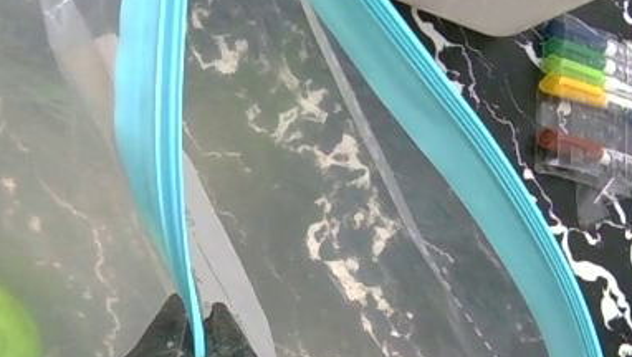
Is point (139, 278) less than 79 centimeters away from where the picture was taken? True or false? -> true
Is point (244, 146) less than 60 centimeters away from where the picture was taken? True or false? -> true
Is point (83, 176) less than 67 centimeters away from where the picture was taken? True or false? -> true
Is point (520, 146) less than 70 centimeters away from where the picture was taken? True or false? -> true
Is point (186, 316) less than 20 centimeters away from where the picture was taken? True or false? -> true
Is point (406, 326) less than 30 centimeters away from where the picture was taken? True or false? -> false
